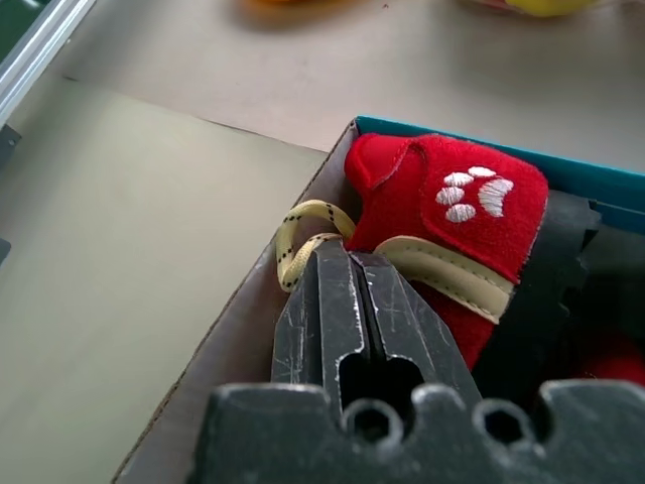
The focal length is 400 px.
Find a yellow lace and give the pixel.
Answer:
(302, 237)

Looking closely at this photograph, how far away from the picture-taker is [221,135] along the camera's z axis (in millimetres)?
227

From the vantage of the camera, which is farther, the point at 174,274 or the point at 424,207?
the point at 174,274

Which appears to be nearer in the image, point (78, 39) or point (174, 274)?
point (174, 274)

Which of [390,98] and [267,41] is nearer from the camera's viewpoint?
[390,98]

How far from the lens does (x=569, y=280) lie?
3.62 inches

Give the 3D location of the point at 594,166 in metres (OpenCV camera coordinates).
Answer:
(0.073, -0.020, 0.105)

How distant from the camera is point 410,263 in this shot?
0.306 ft

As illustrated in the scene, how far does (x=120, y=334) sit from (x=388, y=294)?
15.2 centimetres

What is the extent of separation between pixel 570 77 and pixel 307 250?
0.159m

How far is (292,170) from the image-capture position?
198 millimetres

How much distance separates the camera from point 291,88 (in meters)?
0.232

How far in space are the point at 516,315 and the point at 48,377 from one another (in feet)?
0.653

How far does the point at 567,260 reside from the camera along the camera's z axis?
0.307 ft

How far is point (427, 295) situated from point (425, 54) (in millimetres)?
170

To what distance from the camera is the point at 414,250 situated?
0.305 ft

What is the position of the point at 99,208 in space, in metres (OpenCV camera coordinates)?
(-0.128, -0.019, 0.230)

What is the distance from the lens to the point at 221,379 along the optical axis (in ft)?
0.332
